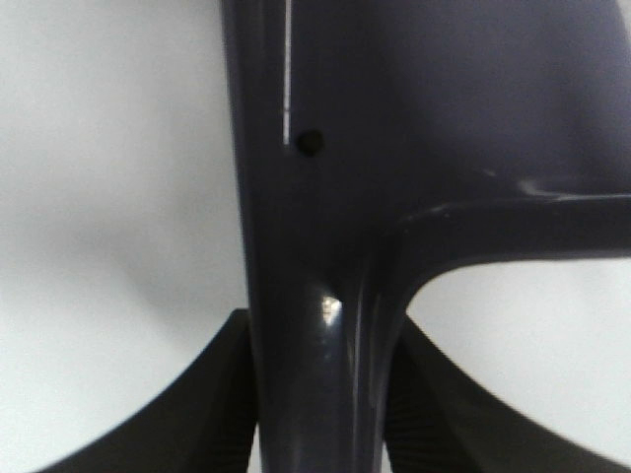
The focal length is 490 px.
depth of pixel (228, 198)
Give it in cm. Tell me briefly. Close to 14.8 cm.
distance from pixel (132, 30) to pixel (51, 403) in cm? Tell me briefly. The distance is about 13.2 cm.
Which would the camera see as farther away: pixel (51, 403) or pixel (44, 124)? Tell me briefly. The farther one is pixel (51, 403).
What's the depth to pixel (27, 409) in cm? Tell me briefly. Roughly 17.3 cm.
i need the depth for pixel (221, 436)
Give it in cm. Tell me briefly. Somewhere near 7.5 cm.
